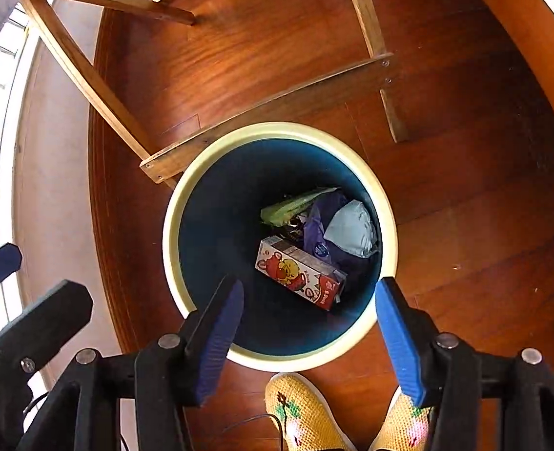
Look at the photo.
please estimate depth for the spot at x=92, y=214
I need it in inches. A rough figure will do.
About 25 in

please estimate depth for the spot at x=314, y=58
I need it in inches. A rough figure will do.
About 21 in

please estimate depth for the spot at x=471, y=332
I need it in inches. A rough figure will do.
About 16 in

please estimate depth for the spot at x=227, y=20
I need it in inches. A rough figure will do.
About 25 in

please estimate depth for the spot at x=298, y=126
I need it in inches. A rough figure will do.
About 11 in

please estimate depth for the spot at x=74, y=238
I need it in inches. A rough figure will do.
About 22 in

